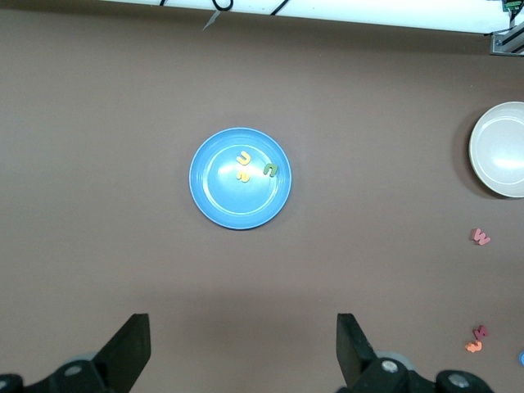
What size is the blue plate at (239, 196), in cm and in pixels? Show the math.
Real size ≈ 19.7 cm
Edge pixels: (189, 178), (291, 178)
Apparent size = 291 - 189 = 102 px
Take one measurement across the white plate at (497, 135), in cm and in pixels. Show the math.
Real size ≈ 17.8 cm
Edge pixels: (496, 106), (496, 191)
Apparent size = 191 - 106 = 85 px
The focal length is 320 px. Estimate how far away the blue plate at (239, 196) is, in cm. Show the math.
Depth = focal length · real size / apparent size = 320 · 19.7 / 102 = 61.8 cm
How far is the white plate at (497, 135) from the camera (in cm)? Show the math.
Depth = focal length · real size / apparent size = 320 · 17.8 / 85 = 67.0 cm
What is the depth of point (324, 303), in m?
0.64
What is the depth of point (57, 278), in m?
0.62
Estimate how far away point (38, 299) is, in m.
0.61
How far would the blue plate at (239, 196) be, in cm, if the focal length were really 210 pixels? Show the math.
Depth = focal length · real size / apparent size = 210 · 19.7 / 102 = 40.6 cm
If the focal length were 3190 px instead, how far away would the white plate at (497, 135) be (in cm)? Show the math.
Depth = focal length · real size / apparent size = 3190 · 17.8 / 85 = 668.0 cm
